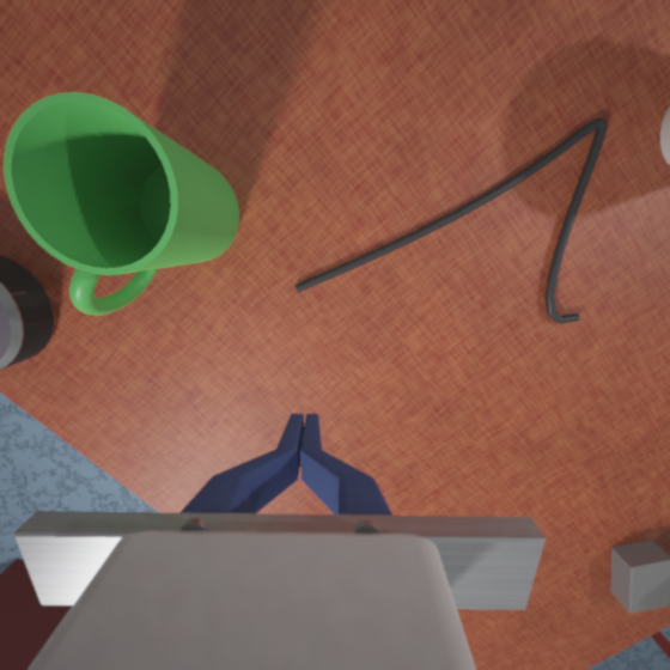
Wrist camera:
<question>If I want the fingers aimed exactly at the spot at (138, 69), how do I shift them without going forward?</question>
<answer>About 0.116 m left and 0.167 m up.</answer>
<question>Is 0.3 m more than the distance from the fingertips to the mug at (113, 195)?</question>
<answer>yes</answer>
<question>fingertips—the block distance?</question>
<answer>0.413 m in a straight line.</answer>
<question>need to line up on the spot at (513, 290), how much each way</question>
<answer>Move the gripper 0.152 m right and 0.024 m up.</answer>
<question>how far sideways is the spot at (229, 235) from the tool tip</question>
<answer>That's 0.062 m left.</answer>
<question>What advance is still needed to bring the fingertips level with the spot at (229, 235)?</question>
<answer>The spot at (229, 235) is 0.130 m ahead.</answer>
<question>In the wrist cam view, is the spot at (229, 235) up or down from where the gripper points, and by how much?</question>
<answer>Shift 0.066 m up to line up.</answer>
